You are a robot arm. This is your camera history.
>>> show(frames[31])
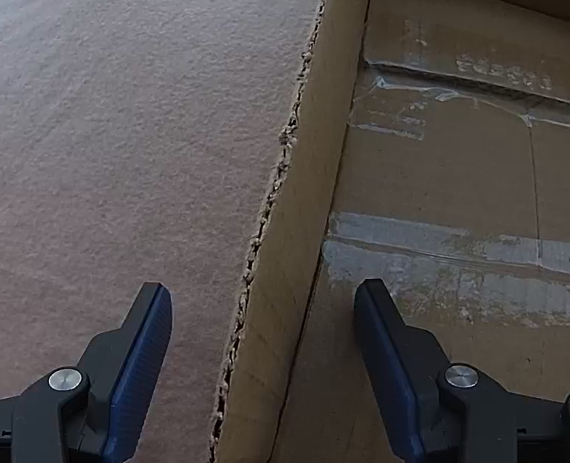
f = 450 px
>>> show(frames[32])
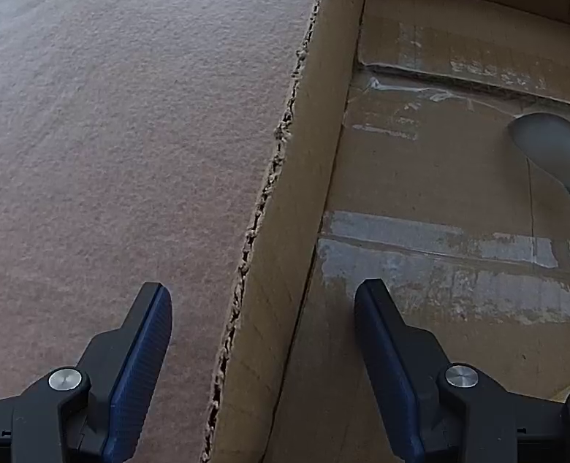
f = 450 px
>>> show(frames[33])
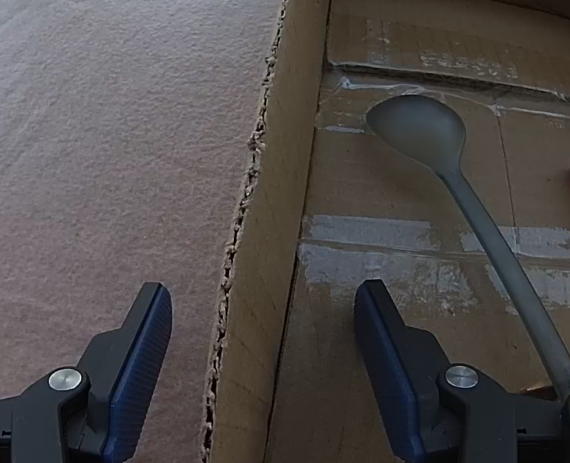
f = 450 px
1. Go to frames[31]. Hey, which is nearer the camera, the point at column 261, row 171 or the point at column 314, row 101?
point at column 314, row 101
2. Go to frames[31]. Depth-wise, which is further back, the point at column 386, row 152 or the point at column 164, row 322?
point at column 386, row 152
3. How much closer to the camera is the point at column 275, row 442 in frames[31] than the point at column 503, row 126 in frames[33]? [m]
0.052
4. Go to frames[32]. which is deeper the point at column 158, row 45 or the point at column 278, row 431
point at column 158, row 45
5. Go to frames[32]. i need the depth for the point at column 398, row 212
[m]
0.147
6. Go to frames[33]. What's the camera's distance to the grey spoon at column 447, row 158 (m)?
0.153
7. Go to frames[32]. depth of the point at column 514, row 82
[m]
0.176
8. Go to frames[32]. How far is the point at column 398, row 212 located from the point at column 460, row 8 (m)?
0.132
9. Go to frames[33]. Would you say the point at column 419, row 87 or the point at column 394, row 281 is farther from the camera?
point at column 419, row 87
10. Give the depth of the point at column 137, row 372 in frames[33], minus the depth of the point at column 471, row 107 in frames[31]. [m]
-0.079
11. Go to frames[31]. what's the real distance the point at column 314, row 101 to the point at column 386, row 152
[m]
0.058
